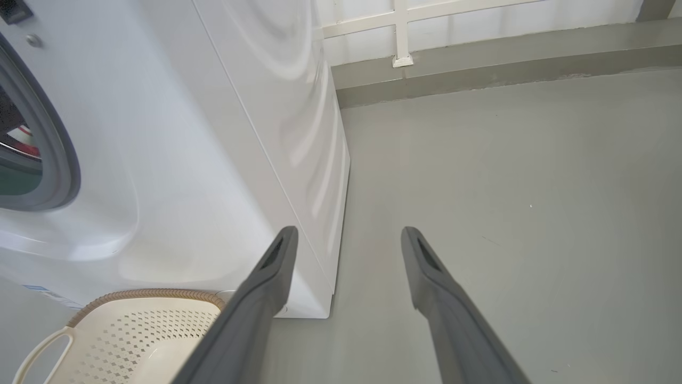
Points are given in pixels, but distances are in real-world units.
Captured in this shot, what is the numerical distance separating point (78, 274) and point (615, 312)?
79.8 centimetres

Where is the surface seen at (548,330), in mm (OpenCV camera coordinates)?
(295, 195, 358)

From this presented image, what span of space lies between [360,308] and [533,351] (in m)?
0.250

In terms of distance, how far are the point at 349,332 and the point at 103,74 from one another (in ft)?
1.405

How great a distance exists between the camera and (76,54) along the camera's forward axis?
0.465ft

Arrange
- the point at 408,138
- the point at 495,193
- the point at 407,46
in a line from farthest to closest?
the point at 407,46
the point at 408,138
the point at 495,193

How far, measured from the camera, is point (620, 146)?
0.562 meters

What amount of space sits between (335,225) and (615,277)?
45.5 cm

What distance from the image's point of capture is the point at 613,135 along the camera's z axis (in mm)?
592

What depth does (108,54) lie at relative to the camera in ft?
0.461

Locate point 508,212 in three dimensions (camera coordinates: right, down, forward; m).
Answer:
(0.333, 0.039, 0.512)

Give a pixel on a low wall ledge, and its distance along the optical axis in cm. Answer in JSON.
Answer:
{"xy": [479, 79], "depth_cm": 83.4}

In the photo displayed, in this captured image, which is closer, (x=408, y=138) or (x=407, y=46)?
(x=408, y=138)

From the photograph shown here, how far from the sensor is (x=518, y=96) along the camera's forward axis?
78.2 centimetres

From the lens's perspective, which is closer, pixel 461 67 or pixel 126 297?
pixel 126 297

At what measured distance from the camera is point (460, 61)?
0.877m

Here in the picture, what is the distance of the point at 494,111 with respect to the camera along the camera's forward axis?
753 mm

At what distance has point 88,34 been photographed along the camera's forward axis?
0.438 ft
